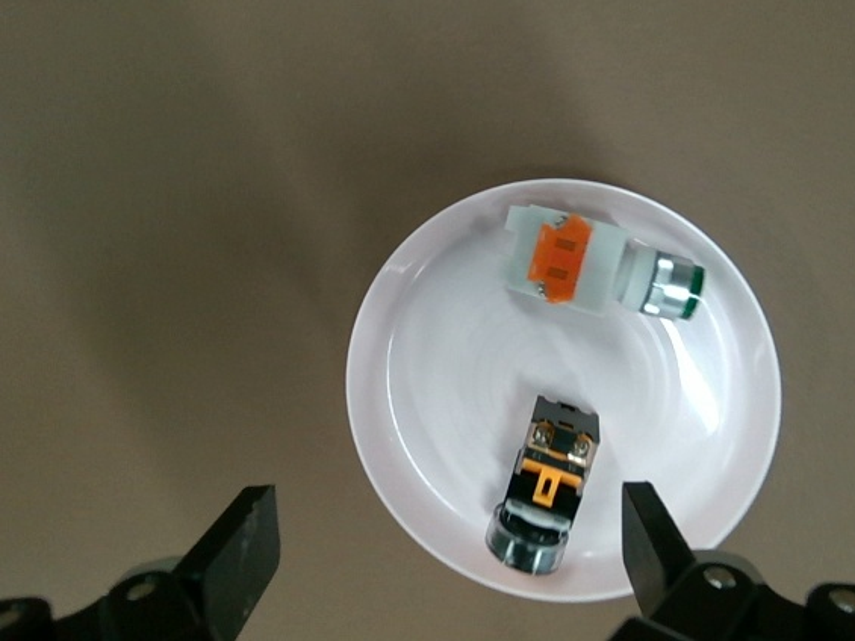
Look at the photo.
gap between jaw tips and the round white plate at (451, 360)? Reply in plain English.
Right now, the round white plate at (451, 360) is 11.1 cm from the gripper tips.

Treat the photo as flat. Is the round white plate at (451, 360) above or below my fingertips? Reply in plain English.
In the photo, the round white plate at (451, 360) is above the fingertips.

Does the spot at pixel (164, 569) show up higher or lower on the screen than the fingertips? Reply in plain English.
In the photo, the spot at pixel (164, 569) appears lower than the fingertips.

